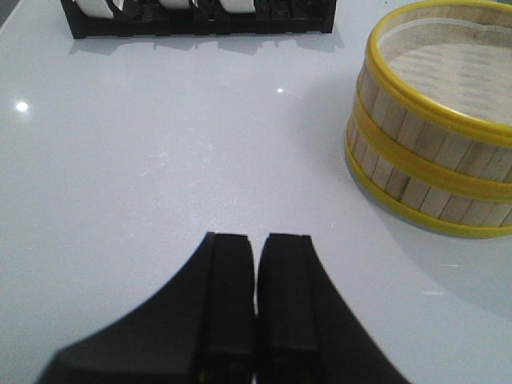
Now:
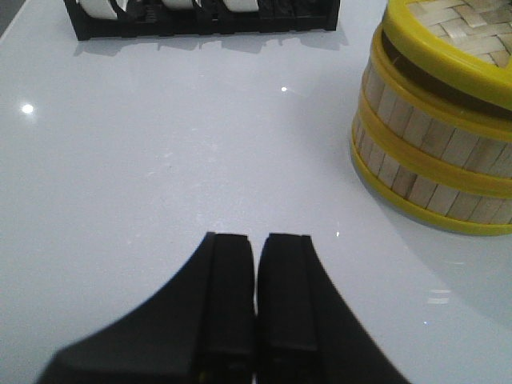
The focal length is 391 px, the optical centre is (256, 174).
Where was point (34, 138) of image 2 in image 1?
[28, 137]
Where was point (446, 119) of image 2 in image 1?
[439, 123]
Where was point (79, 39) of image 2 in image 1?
[75, 38]
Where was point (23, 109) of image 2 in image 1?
[17, 107]
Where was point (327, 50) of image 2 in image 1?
[323, 52]
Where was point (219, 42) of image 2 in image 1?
[215, 43]
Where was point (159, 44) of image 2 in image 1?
[155, 44]
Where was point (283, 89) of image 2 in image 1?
[279, 90]
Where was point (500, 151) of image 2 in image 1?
[492, 155]
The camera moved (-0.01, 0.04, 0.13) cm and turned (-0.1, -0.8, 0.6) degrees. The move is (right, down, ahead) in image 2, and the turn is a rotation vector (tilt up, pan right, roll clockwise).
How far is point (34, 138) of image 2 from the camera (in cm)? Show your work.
In image 1: (28, 137)
Lens distortion: small
Without the rotation = (28, 137) rotated by (0.1, 0.8, -0.6) degrees = (35, 139)
Shift in x = 35 − 34 = 1 px, too small to triangulate
Depth by eye ≈ 45.2 cm
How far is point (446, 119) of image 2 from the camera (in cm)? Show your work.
In image 1: (439, 123)
Lens distortion: small
Without the rotation = (439, 123) rotated by (0.1, 0.8, -0.6) degrees = (445, 120)
Shift in x = 445 − 446 = -1 px, too small to triangulate
Depth by eye ≈ 29.6 cm
